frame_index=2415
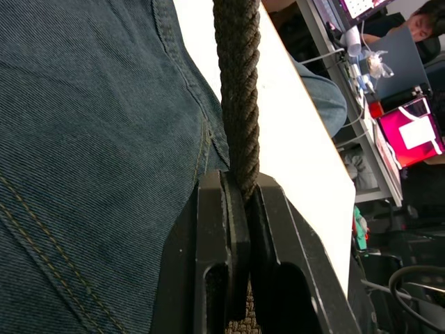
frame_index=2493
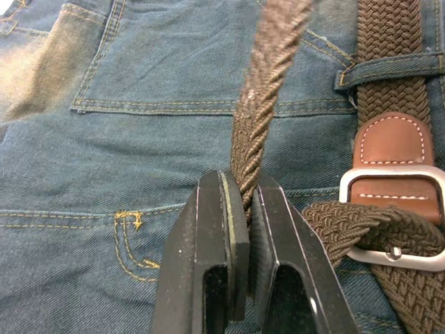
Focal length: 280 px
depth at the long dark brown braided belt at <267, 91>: 2.9 inches
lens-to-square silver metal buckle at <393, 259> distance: 3.9 inches
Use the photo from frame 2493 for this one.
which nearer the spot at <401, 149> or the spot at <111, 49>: The spot at <401, 149>
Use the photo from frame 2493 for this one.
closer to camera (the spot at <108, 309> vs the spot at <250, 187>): The spot at <250, 187>
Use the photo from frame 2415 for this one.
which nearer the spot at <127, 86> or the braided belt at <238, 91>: The braided belt at <238, 91>
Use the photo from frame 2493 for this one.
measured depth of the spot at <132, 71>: 8.9 inches
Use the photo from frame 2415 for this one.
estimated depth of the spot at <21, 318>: 4.0 inches
